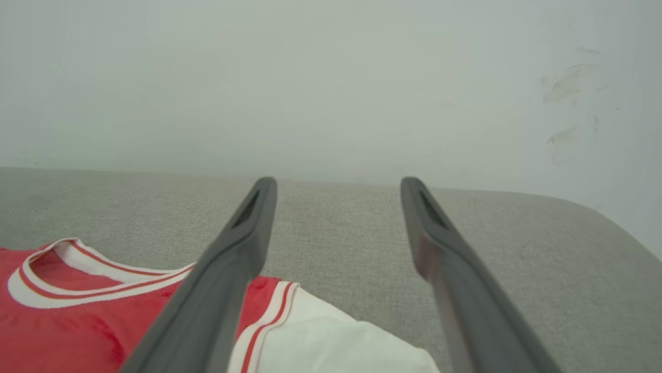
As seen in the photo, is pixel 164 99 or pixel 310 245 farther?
pixel 164 99

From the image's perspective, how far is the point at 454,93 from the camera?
51.9 cm

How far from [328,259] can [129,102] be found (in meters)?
0.554

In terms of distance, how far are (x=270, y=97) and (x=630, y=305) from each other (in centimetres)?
54.1

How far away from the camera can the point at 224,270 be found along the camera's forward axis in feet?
0.253

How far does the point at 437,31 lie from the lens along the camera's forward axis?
47.7 cm

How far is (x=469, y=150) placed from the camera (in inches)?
22.17

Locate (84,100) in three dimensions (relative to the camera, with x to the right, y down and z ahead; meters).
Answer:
(-0.495, -0.171, 0.608)

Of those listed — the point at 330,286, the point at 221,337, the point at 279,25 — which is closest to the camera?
the point at 221,337

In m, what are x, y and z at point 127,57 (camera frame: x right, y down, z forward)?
(-0.374, -0.237, 0.555)

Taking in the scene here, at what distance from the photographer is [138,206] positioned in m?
0.356

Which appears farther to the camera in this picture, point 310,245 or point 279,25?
point 279,25

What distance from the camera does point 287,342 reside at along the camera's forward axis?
0.212m

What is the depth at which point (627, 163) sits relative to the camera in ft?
1.759

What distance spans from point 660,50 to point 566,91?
14.7 cm

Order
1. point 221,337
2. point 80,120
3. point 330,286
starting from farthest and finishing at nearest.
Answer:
1. point 80,120
2. point 330,286
3. point 221,337

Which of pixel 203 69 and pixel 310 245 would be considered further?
pixel 203 69

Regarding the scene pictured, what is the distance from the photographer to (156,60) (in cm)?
55.2

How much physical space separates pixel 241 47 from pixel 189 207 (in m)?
0.311

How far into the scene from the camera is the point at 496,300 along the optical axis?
66 millimetres

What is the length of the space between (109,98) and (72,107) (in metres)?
0.097

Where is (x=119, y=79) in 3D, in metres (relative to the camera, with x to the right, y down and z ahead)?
(-0.404, -0.203, 0.578)

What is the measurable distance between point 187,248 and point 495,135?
20.35 inches
